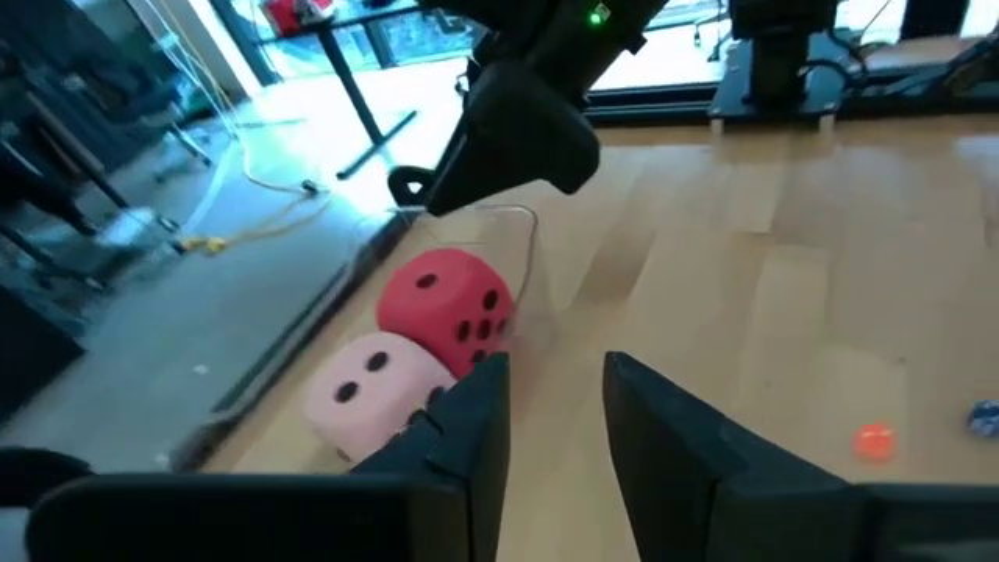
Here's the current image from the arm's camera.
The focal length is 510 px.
In reality, the red die seen at (445, 305) is 98 mm wide.
The vector from the pink die seen at (380, 381) to the red die seen at (445, 305) has a length of 72 mm.
From the lens, the red die seen at (445, 305) is about 365 mm away.
